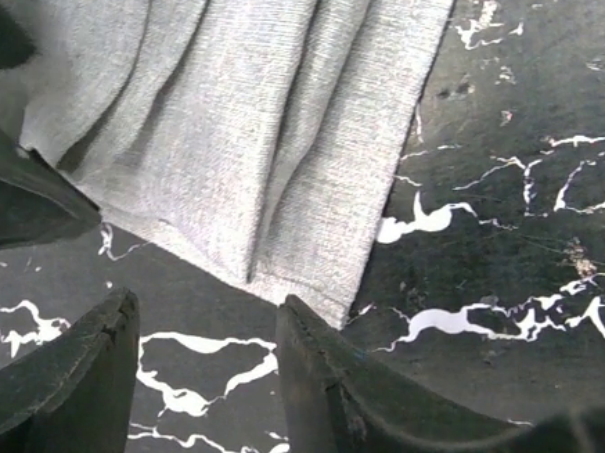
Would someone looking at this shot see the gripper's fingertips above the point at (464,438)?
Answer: Yes.
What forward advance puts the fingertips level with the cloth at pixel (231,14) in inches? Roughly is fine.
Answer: 4 inches.
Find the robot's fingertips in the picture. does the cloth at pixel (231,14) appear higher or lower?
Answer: Higher.
